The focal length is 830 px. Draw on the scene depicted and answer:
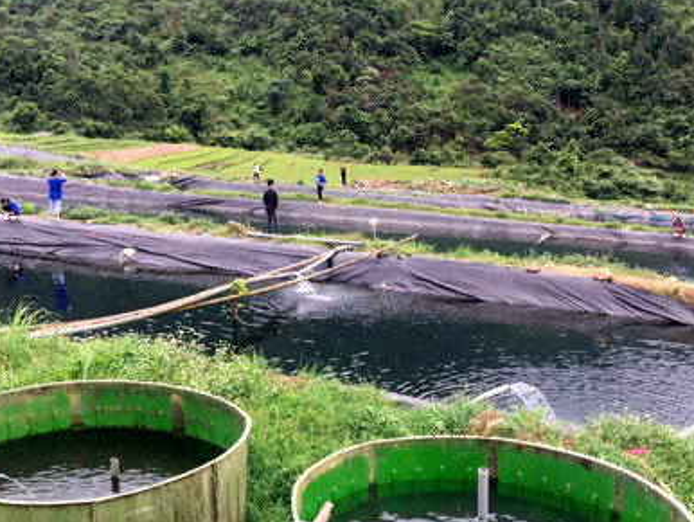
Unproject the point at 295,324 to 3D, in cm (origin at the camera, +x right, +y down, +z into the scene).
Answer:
(-86, 107, 1384)

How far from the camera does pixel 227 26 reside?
48733 mm

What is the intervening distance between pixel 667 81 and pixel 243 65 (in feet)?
70.6

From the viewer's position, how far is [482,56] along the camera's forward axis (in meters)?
42.5

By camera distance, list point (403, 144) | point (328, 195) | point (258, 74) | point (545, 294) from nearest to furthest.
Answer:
1. point (545, 294)
2. point (328, 195)
3. point (403, 144)
4. point (258, 74)

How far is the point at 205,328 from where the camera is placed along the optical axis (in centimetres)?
1312

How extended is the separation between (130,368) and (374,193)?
784 inches

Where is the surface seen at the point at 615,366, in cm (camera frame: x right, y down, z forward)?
(392, 155, 1232)

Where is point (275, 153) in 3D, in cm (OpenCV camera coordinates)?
(-307, -457, 3585)

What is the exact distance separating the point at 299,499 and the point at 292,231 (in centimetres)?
1923

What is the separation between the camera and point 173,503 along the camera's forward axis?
475 cm

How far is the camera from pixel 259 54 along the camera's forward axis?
46.7 m

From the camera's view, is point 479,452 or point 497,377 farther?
point 497,377

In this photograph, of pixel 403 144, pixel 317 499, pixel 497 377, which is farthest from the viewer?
pixel 403 144

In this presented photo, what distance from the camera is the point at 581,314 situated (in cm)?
1508

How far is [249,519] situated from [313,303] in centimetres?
947

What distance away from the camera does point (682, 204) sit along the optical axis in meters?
28.7

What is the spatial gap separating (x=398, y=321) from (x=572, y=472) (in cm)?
883

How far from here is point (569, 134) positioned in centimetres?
3700

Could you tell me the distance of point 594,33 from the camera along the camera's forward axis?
42852 millimetres

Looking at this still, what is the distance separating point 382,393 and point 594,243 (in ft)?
49.2

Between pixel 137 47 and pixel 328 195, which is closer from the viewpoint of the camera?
pixel 328 195

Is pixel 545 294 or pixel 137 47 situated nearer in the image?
pixel 545 294
